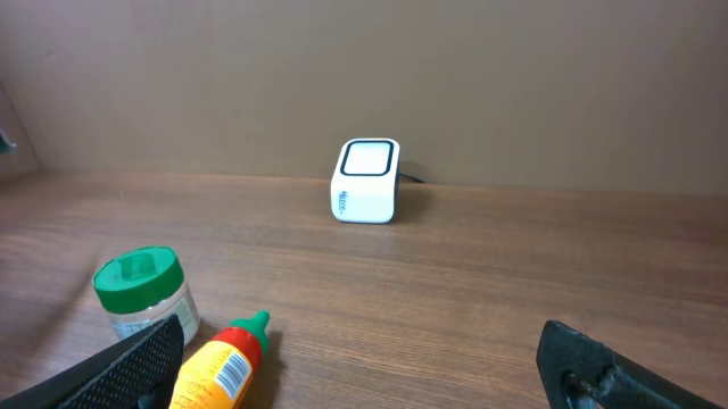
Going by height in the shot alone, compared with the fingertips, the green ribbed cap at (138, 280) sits higher.
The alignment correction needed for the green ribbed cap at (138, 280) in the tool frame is 0.181 m left and 0.109 m down.
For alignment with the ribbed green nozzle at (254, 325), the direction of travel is left.
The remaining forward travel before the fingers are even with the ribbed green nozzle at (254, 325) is 0.170 m.
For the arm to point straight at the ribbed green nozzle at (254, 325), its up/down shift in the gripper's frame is 0.154 m down.
